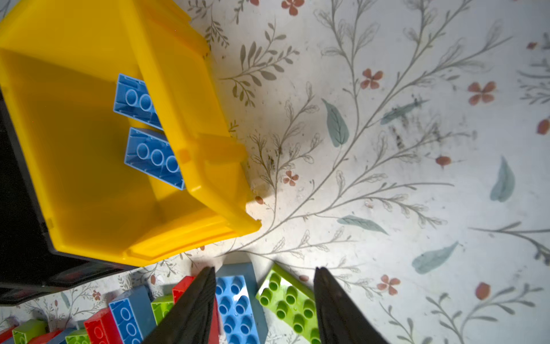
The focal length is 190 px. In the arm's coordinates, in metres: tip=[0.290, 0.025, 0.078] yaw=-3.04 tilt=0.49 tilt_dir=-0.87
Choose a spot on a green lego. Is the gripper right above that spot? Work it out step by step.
Green lego: at (283, 295)
Going straight down, the gripper lands at: (292, 228)
Error right in the image: about -0.005 m
Error up in the image: about -0.052 m
Image right, in the arm's axes = (cos(yaw), sin(yaw)) = (cos(-3.04), sin(-3.04)) = (-0.995, -0.101)
Image up, in the arm's axes = (-sin(yaw), cos(yaw)) = (0.101, -0.995)
Move = error right * image right + error up * image up = -0.005 * (-0.995, -0.101) + (-0.052) * (0.101, -0.995) = (0.000, 0.052) m
Target = tip + move = (0.290, 0.025) + (0.000, 0.052) = (0.290, 0.077) m
Length of the move = sqrt(0.000^2 + 0.052^2) = 0.052 m
Lined up (within 0.02 m)? 0.052 >= 0.02, so no
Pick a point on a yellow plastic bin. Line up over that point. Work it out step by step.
Yellow plastic bin: at (117, 216)
Going straight down, the gripper lands at: (292, 228)
Error right in the image: about -0.143 m
Error up in the image: about 0.008 m
Image right, in the arm's axes = (cos(yaw), sin(yaw)) = (cos(-3.04), sin(-3.04)) = (-0.995, -0.101)
Image up, in the arm's axes = (-sin(yaw), cos(yaw)) = (0.101, -0.995)
Move = error right * image right + error up * image up = -0.143 * (-0.995, -0.101) + 0.008 * (0.101, -0.995) = (0.143, 0.006) m
Target = tip + move = (0.290, 0.025) + (0.143, 0.006) = (0.433, 0.031) m
Length of the move = sqrt(0.143^2 + 0.006^2) = 0.143 m
Lined up already (within 0.02 m)? 0.143 >= 0.02, so no
